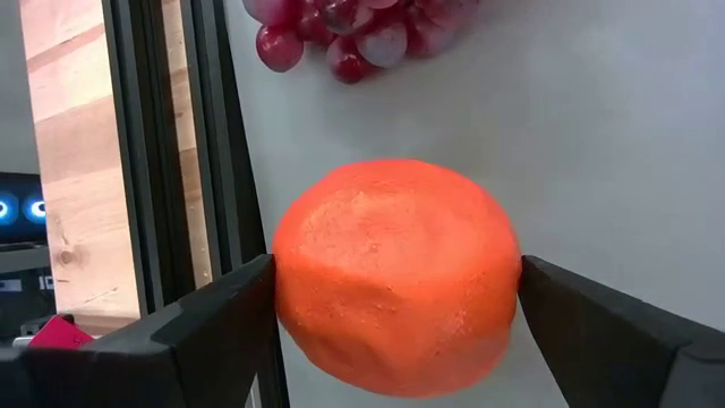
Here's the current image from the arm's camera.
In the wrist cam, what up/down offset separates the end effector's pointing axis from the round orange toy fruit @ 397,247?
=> Up by 16 mm.
